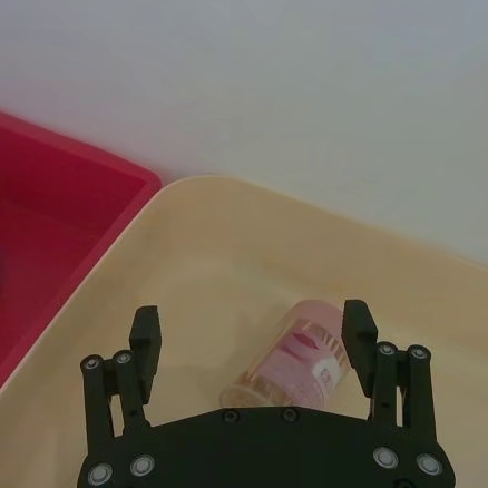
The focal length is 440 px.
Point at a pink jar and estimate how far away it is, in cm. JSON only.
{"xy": [296, 364], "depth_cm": 22.3}
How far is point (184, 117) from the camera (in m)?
0.282
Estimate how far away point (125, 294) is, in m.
0.255
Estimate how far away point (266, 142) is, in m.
0.274
